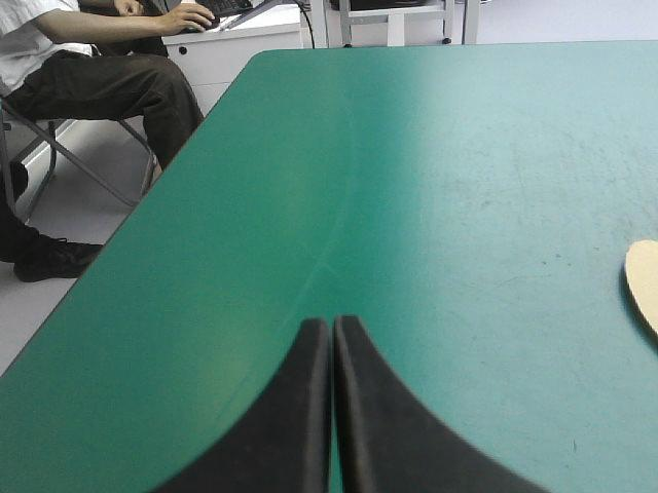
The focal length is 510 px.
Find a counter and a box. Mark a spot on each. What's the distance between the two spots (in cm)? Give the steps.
Counter: pixel (207, 154), depth ≈ 53.2 cm
Box: pixel (643, 282), depth ≈ 34.7 cm
Offset across the image ≈ 35.6 cm
Depth offset = 53.2 − 34.7 = 18.5 cm
Straight-line distance = √(offset across the image² + depth offset²) = √(35.6² + 18.5²) = 40.1 cm
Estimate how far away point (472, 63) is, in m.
0.660
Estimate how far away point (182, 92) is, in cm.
150.3
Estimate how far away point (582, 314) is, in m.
0.331
